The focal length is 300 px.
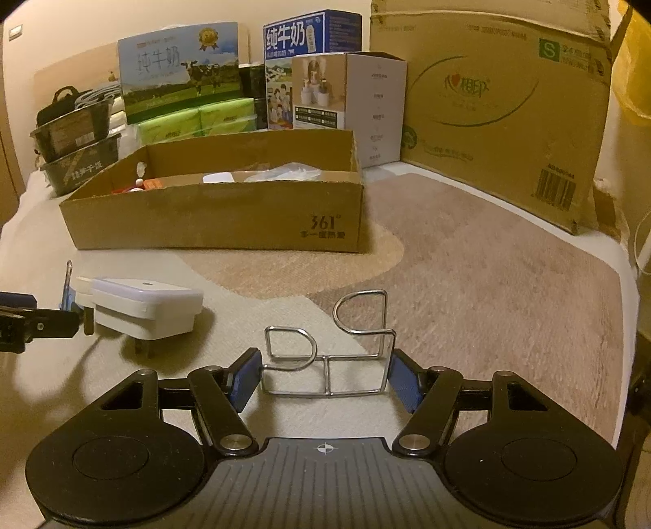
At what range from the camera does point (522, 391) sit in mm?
71

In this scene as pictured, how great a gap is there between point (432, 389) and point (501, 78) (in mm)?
413

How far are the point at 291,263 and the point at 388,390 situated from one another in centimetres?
13.4

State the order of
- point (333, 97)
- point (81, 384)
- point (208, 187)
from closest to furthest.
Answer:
point (81, 384)
point (208, 187)
point (333, 97)

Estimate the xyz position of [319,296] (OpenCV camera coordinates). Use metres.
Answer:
(-0.004, 0.011, 0.221)

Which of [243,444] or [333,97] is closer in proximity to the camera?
[243,444]

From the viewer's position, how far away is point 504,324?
0.197 meters

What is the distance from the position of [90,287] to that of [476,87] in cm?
48.3

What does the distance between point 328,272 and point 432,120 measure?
332 millimetres

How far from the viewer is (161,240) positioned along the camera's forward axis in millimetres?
261

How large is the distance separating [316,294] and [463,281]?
4.83 inches

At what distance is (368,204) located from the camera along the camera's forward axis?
34.0 centimetres

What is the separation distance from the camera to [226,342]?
0.187 m

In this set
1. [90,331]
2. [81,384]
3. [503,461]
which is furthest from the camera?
[90,331]

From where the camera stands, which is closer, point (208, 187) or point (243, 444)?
point (243, 444)

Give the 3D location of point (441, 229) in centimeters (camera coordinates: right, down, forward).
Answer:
(12.2, -5.4, 29.9)

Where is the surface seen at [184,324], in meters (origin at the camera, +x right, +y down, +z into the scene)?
(-0.087, 0.026, 0.172)

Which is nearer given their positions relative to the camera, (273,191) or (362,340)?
(362,340)

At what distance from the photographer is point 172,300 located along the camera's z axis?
15.8cm

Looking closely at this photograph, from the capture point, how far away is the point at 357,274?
24.1 cm

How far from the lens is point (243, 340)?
0.617 ft

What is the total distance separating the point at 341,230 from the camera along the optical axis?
24.9cm

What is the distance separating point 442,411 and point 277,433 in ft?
0.332
